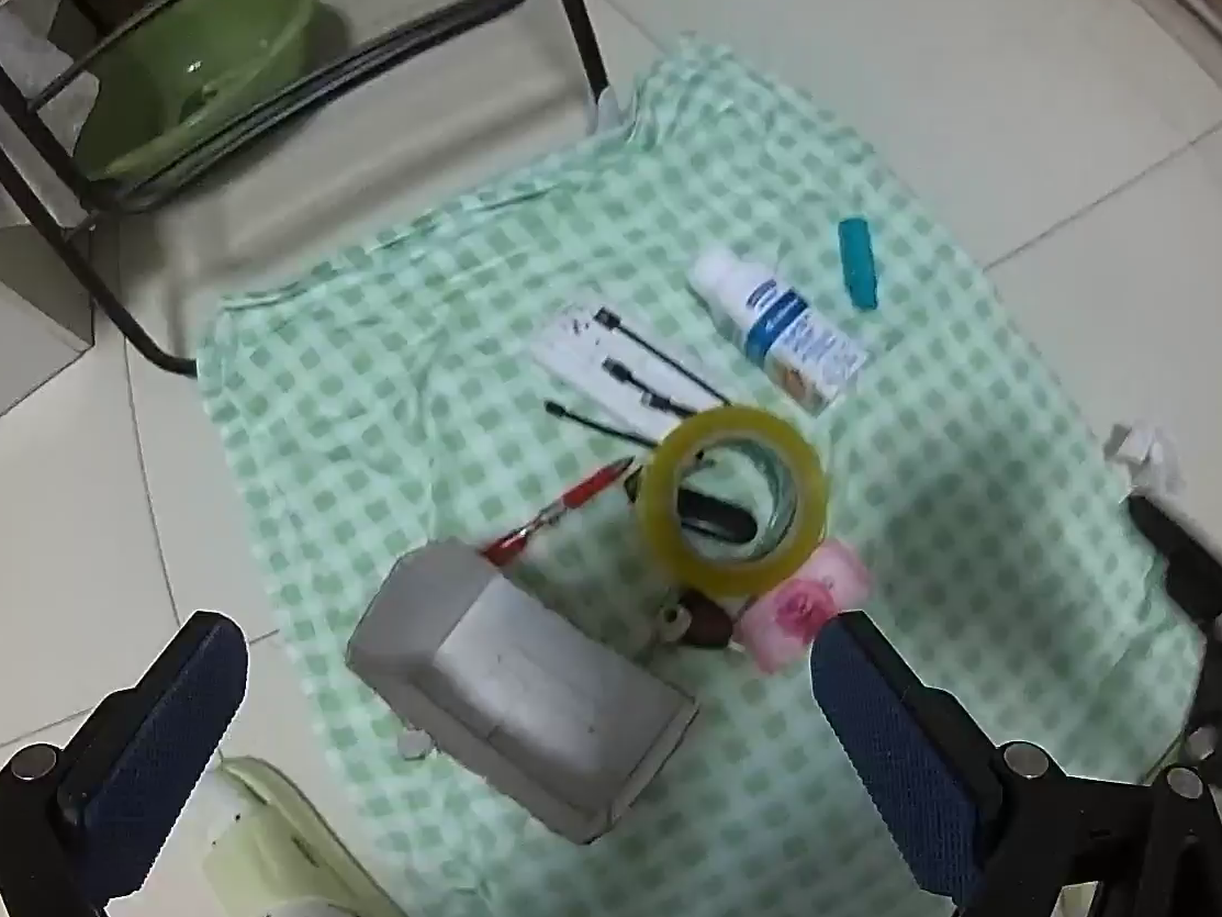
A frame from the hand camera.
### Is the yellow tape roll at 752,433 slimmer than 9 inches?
Yes.

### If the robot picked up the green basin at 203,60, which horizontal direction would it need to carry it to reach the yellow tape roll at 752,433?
Right.

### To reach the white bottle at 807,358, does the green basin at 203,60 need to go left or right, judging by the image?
Right.

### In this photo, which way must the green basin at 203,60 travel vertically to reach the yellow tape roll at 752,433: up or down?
Down.

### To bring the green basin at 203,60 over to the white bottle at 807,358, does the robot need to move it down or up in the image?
Down.

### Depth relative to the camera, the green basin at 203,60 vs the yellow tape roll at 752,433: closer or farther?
Farther.

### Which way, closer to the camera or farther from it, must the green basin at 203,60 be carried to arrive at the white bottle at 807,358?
Closer.

